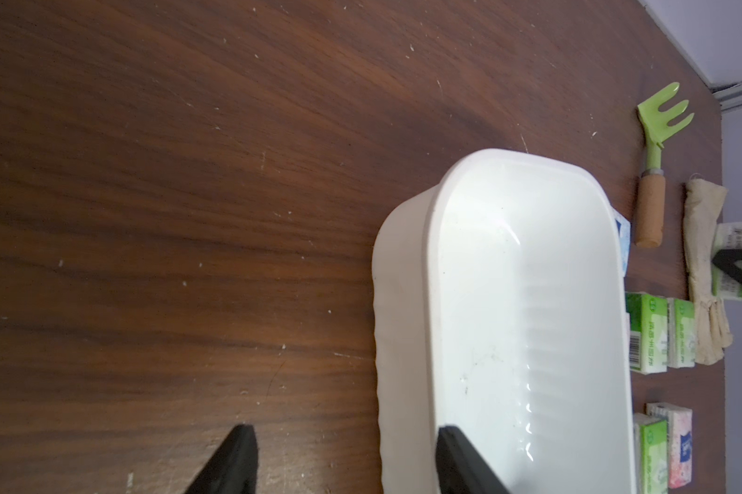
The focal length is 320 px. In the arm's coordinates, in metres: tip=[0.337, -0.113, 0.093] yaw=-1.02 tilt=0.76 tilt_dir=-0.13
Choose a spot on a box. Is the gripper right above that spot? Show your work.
Box: at (645, 306)
Spot straight below the gripper: (277, 369)
Offset right in the picture ~ 0.364 m
Offset up in the picture ~ 0.016 m
Picture right, in the arm's axes = (cos(yaw), sin(yaw)) = (cos(-1.02), sin(-1.02)) = (0.523, -0.852)
Picture up, in the arm's axes = (-sin(yaw), cos(yaw)) = (0.852, 0.523)
Move = offset right * picture right + offset up * picture up = 0.364 * (0.523, -0.852) + 0.016 * (0.852, 0.523) = (0.204, -0.302) m
Target = tip + move = (0.337, -0.113) + (0.204, -0.302) = (0.541, -0.415) m
Length of the move = sqrt(0.204**2 + (-0.302)**2) = 0.364 m
Lined up (within 0.02 m)? 0.364 >= 0.02, so no
